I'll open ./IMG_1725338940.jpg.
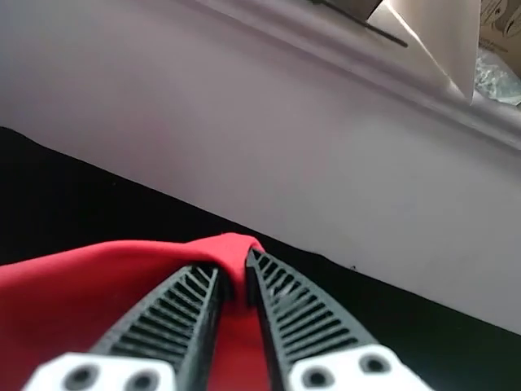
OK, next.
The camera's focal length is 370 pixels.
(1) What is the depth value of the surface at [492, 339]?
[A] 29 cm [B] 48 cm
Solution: [B]
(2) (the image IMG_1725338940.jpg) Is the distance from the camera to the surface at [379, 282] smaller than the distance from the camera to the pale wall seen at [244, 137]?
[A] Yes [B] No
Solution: [B]
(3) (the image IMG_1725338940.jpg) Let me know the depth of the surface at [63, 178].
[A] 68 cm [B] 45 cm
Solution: [B]
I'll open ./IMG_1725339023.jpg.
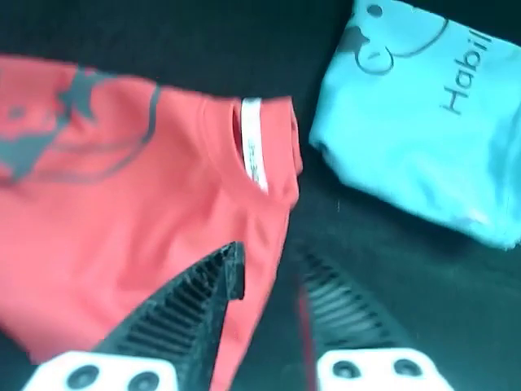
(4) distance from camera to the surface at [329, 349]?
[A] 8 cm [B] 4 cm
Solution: [A]
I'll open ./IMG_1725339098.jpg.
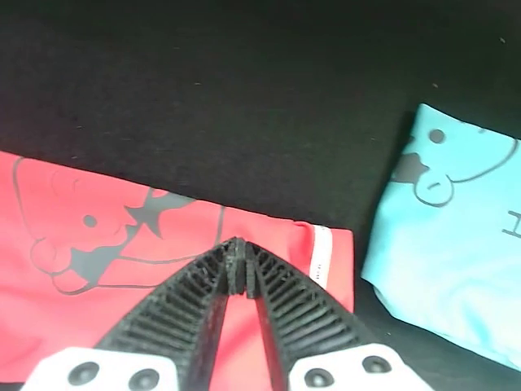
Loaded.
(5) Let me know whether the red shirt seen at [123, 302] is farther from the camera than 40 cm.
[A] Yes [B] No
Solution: [B]
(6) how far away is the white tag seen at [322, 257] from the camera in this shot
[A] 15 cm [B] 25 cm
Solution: [B]
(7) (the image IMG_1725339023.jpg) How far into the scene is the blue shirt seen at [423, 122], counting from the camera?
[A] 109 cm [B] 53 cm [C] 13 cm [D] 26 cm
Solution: [D]
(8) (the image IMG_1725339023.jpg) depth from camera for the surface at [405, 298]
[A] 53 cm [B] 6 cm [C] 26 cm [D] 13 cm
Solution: [C]
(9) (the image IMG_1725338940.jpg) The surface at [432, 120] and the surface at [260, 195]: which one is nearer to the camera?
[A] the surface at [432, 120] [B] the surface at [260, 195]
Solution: [A]
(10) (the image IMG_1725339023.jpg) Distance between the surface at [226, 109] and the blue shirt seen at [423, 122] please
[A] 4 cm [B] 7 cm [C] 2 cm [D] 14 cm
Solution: [D]
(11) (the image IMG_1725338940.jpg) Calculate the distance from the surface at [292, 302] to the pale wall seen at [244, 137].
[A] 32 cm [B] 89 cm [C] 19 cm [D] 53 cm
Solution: [A]
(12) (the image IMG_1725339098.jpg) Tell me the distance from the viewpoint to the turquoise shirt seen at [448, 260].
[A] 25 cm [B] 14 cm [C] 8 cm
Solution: [A]
